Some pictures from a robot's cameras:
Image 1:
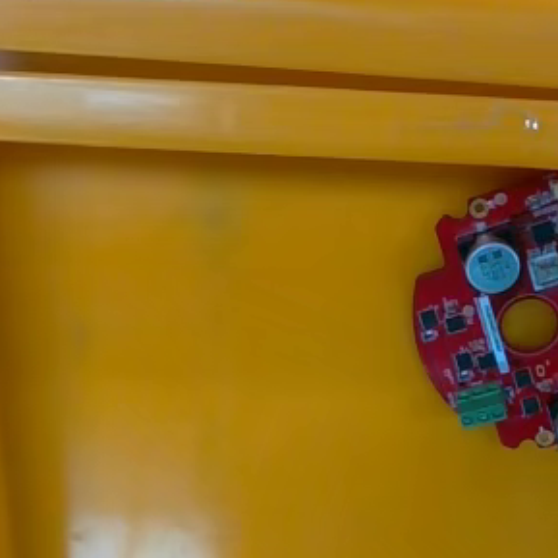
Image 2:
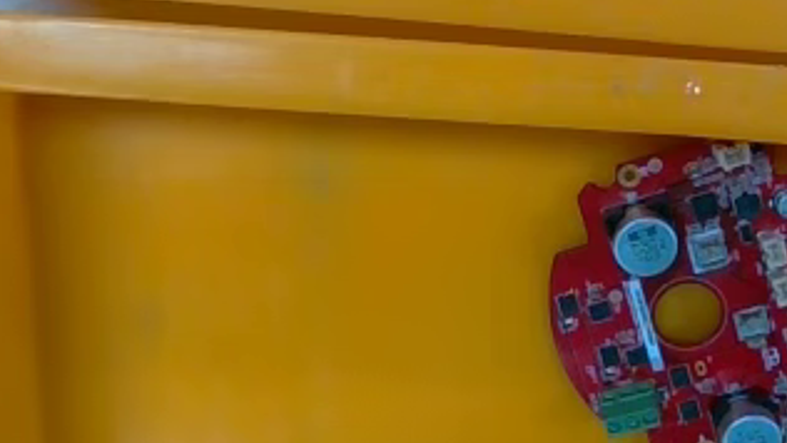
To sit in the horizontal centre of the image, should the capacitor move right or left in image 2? left
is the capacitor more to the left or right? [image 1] right
